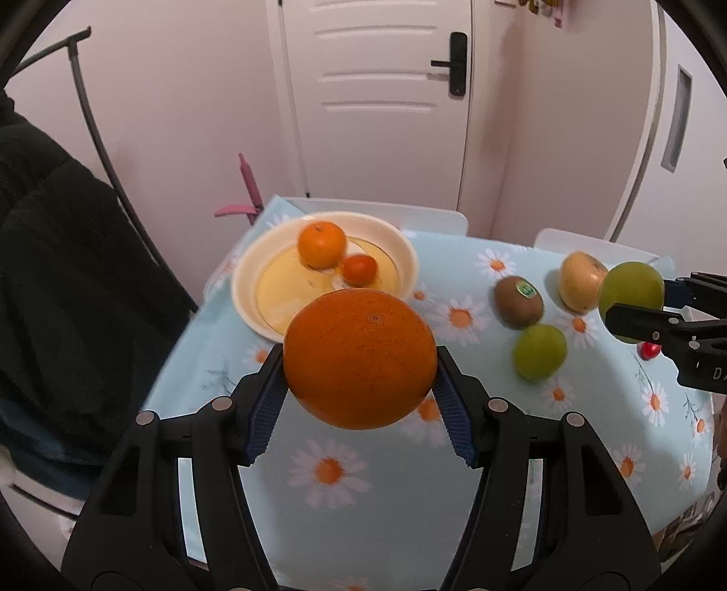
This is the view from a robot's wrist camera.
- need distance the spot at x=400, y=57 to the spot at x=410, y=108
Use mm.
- ~226 mm
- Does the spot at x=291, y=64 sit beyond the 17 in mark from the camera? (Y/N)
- Y
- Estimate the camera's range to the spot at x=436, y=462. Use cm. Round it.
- ~18 cm
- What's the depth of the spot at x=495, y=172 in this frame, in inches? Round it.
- ~42 in
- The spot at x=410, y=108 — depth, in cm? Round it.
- ~97 cm
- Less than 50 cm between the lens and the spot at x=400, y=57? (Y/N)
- N
